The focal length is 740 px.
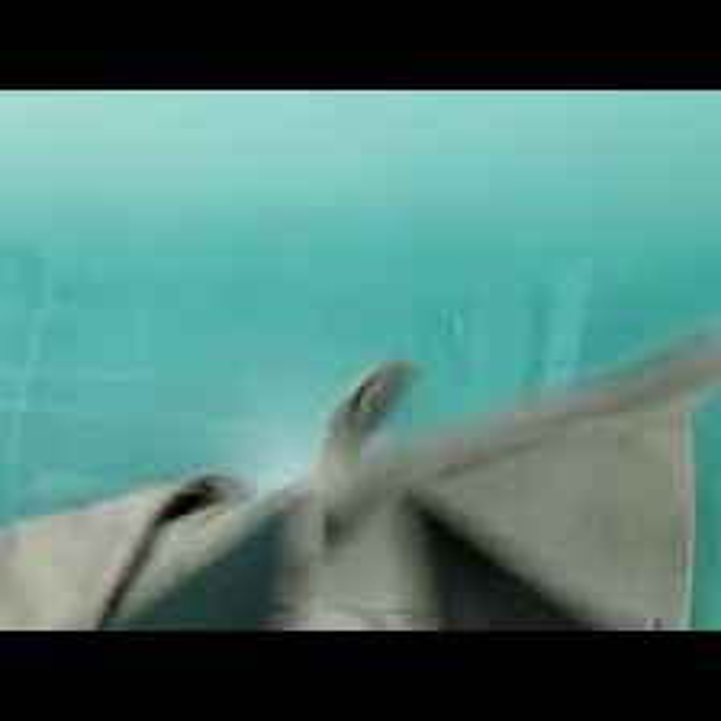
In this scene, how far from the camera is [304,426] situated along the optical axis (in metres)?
0.43

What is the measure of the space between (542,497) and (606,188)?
17.4 cm

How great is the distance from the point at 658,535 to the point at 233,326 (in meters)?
0.27

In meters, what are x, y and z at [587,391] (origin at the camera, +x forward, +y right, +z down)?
(0.398, 0.148, -0.005)

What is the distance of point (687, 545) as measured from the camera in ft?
1.20

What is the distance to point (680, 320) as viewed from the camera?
0.38m

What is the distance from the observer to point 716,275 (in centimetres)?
38.1

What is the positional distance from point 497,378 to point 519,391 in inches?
0.58

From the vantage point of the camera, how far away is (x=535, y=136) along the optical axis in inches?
16.74

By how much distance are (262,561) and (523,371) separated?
30.3cm

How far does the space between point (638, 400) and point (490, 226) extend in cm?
12.6

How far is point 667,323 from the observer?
15.07 inches

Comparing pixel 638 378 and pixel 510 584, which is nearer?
pixel 510 584

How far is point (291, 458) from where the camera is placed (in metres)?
0.43

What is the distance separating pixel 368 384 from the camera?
42.5 centimetres

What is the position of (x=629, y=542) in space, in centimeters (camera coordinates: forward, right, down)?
(37.2, 15.9, 7.1)

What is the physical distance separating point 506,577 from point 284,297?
0.34 metres

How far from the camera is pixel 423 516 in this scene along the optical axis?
0.15 metres

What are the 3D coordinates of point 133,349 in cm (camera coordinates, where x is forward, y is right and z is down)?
(47.7, -11.6, -3.3)

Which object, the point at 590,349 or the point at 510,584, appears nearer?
the point at 510,584
